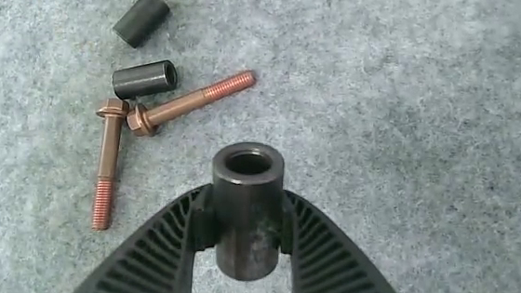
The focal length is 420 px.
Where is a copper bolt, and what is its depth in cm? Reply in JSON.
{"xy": [144, 121], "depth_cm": 23.6}
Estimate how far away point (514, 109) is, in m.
0.206
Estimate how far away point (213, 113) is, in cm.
24.4
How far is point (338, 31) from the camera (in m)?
0.240
